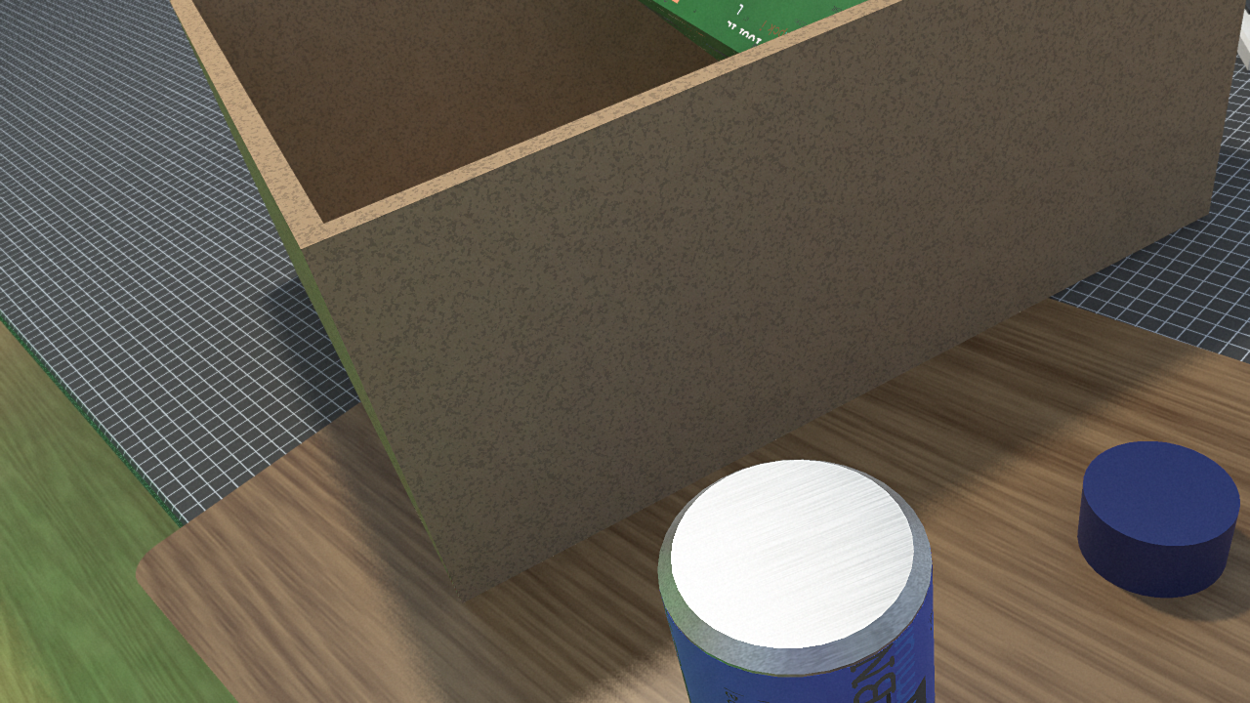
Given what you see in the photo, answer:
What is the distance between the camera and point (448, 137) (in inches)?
25.10

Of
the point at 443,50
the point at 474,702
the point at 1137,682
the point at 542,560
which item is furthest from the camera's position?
the point at 443,50

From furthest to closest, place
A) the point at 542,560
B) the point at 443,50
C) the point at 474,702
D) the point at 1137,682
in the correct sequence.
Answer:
the point at 443,50
the point at 542,560
the point at 474,702
the point at 1137,682

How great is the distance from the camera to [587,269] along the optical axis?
0.369 meters

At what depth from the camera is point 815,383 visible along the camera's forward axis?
1.487ft

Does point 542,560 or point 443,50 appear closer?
point 542,560

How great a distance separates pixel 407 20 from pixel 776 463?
410 mm

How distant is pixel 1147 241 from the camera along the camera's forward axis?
0.511m

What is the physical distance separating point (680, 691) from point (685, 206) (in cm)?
17.0

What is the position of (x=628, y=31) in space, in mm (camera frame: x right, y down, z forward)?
(2, -196, 657)

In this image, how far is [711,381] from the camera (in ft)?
1.392

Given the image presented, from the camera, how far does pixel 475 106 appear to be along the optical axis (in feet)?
2.085

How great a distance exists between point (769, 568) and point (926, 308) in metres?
0.239

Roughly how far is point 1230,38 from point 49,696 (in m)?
1.401

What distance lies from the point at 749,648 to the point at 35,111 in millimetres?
952

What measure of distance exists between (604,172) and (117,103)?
744 mm

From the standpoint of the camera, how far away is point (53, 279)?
704 mm

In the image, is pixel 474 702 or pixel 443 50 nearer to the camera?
pixel 474 702

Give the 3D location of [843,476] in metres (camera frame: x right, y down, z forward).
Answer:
(0.056, 0.032, 0.272)

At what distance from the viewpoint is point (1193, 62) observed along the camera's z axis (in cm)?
46.1

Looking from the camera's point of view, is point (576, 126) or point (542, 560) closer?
point (576, 126)

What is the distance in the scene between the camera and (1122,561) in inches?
14.32

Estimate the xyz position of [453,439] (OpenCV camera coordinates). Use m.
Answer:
(-0.061, 0.031, 0.380)
